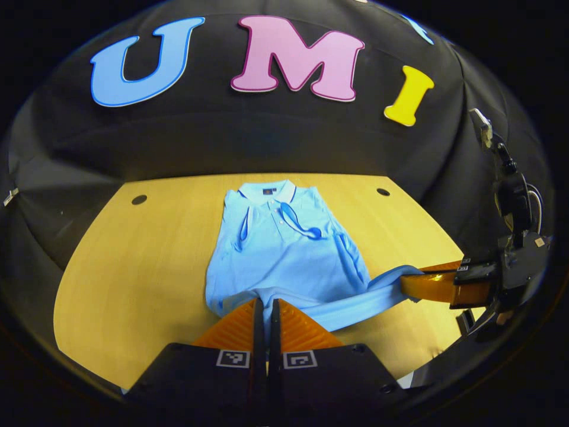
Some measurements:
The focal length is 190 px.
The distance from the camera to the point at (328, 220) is 0.468m.
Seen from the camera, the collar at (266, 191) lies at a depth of 0.557m.
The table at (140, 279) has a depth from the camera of 0.267m.
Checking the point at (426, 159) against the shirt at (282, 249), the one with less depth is the shirt at (282, 249).
